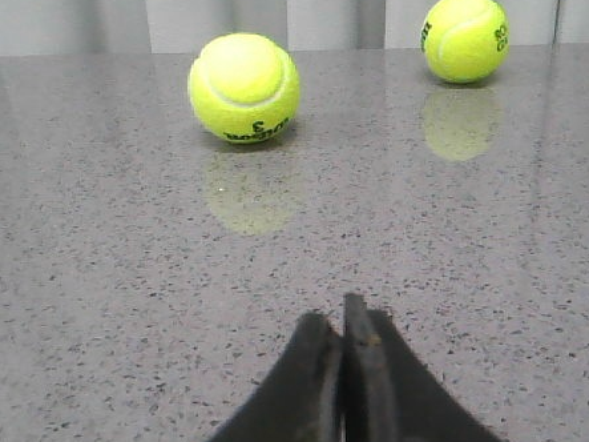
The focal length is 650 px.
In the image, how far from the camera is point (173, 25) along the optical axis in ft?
2.125

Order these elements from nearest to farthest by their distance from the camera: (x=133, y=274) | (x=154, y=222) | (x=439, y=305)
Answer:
(x=439, y=305), (x=133, y=274), (x=154, y=222)

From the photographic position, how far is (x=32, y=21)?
656 mm

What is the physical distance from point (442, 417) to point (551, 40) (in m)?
0.615

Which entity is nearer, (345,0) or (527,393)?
(527,393)

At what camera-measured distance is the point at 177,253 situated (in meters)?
0.304

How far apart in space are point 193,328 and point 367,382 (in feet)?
0.549

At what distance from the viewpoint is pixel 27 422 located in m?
0.216

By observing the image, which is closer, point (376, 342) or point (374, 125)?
point (376, 342)

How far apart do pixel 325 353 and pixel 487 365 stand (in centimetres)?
13.3

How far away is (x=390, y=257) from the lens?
0.285m

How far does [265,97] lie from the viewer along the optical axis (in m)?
0.387

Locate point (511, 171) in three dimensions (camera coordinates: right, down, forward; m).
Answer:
(0.121, -0.028, 0.356)

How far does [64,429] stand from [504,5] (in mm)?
557

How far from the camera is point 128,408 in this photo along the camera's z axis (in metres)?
0.217

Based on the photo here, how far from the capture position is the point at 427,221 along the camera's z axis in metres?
0.311

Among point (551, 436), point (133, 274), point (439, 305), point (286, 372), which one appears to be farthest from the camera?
point (133, 274)

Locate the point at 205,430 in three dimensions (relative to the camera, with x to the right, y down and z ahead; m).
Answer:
(-0.027, 0.064, 0.205)

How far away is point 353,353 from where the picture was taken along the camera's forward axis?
4.18 inches

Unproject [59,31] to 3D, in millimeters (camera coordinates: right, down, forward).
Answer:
(-232, -188, 664)

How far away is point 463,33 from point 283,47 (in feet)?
0.743

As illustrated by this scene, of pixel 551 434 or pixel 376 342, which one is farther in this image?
pixel 551 434

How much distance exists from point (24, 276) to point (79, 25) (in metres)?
0.438
